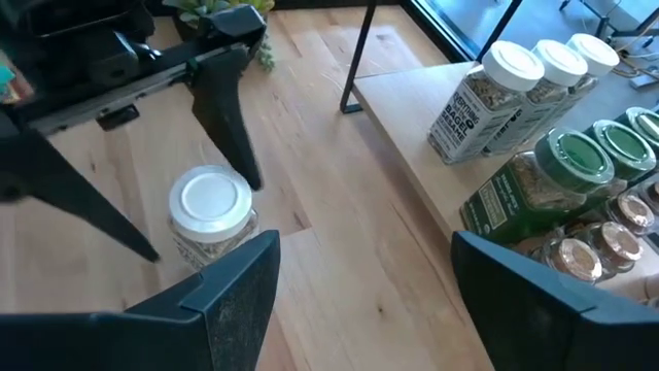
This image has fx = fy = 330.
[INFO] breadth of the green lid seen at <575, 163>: 4.2 cm.
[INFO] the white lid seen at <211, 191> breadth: 4.4 cm.
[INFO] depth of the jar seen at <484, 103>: 26.7 cm.
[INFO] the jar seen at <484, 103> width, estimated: 5.0 cm.
